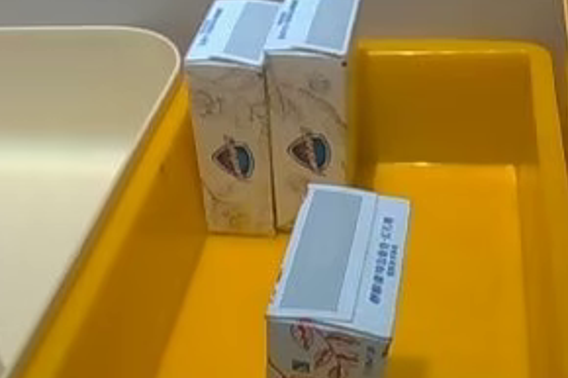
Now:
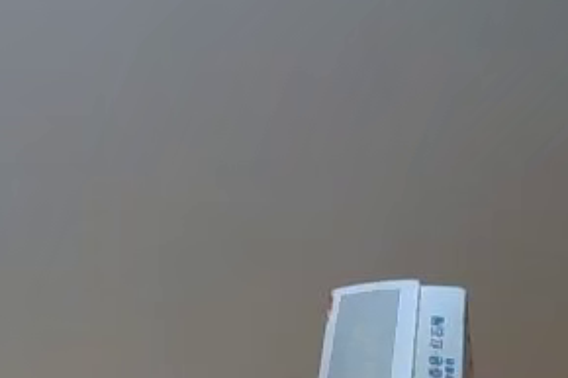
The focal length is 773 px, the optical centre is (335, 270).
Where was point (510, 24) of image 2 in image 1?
out of view
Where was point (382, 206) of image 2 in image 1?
out of view
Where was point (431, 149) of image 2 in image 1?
out of view
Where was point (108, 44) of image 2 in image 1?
out of view
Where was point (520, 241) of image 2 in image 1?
out of view
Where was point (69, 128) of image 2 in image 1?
out of view
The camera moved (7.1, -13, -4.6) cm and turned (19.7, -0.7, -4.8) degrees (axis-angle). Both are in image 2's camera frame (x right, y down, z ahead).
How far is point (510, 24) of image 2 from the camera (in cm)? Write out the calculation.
In image 1: out of view, so can't triangulate
Estimated depth ≈ 32.1 cm
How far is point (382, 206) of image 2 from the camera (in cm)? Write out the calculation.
In image 1: out of view, so can't triangulate
Estimated depth ≈ 36.6 cm
